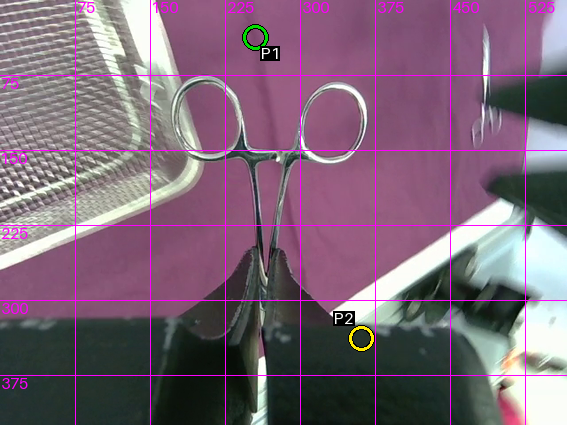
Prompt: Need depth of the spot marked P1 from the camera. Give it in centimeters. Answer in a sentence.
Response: The distance between the lens and the spot marked P1 is 31.3 centimetres.

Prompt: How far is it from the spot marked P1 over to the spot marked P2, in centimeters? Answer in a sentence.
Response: Measured in 3D, the distance from the spot marked P1 to the spot marked P2 is 33.2 centimetres.

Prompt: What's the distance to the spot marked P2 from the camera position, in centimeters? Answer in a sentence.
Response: The range from the camera to the spot marked P2 is 3.2 centimetres.

